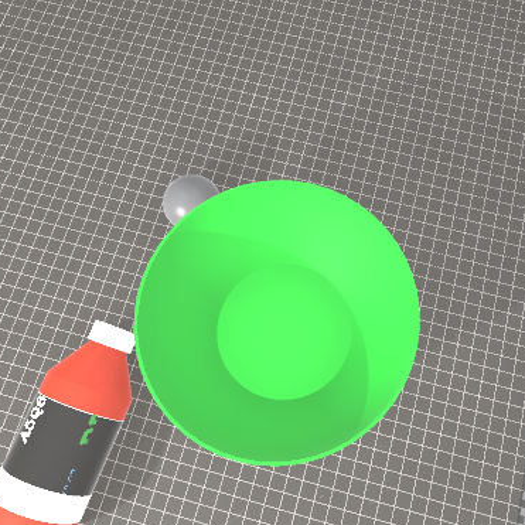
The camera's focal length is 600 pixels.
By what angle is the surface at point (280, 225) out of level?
62°.

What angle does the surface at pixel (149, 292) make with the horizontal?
74°.

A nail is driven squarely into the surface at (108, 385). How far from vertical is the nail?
51°.

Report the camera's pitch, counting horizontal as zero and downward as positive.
75°.

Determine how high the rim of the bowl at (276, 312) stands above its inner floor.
2.9 in.

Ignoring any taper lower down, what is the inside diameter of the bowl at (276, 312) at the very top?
6.6 in.

